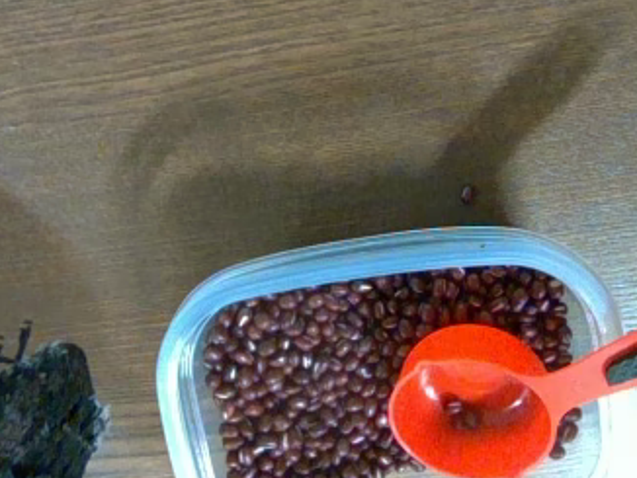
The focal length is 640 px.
Operator: Please estimate how far the bowl @ x=421, y=250 lies ahead of the gripper tips along its pointing axis.
Robot: Estimated 10.7 centimetres.
Operator: so is the bright orange-red plastic scoop left of the tool tip or what
Robot: no
Operator: What's the left-right separation from the fingertips to the bowl @ x=421, y=250?
Robot: 0.5 centimetres right to line up with the bowl @ x=421, y=250.
Operator: Forward distance along the tool axis, fingertips to the bright orange-red plastic scoop?
Robot: Approximately 11.2 centimetres.
